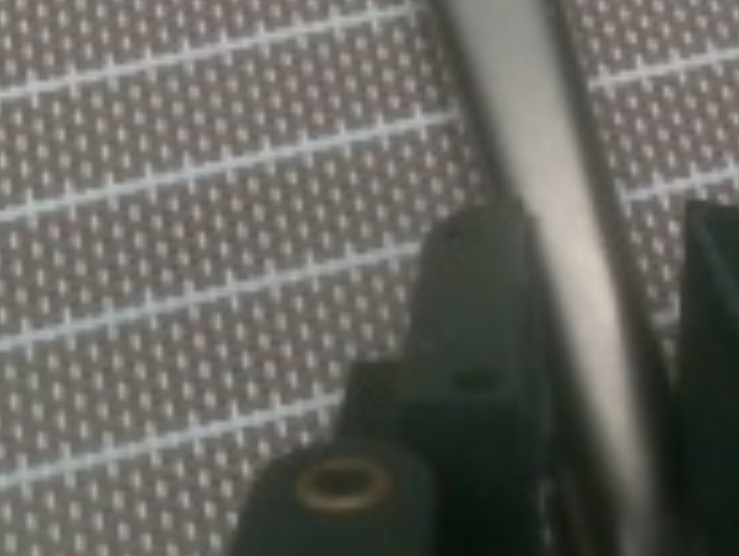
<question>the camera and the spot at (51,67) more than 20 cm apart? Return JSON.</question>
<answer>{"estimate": false}</answer>
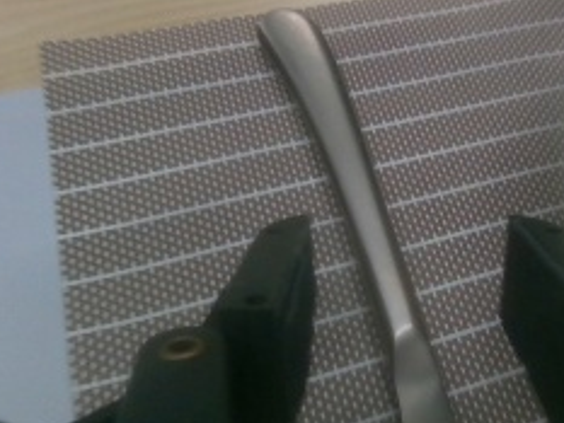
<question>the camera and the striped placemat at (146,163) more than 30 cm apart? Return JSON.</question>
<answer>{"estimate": false}</answer>
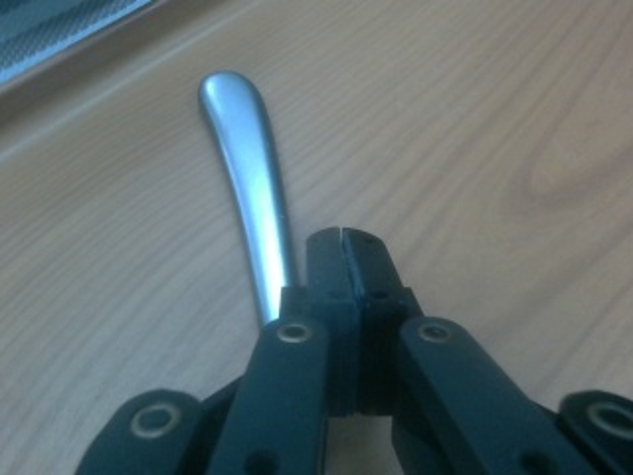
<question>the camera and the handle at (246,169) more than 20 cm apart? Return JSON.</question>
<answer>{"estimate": false}</answer>
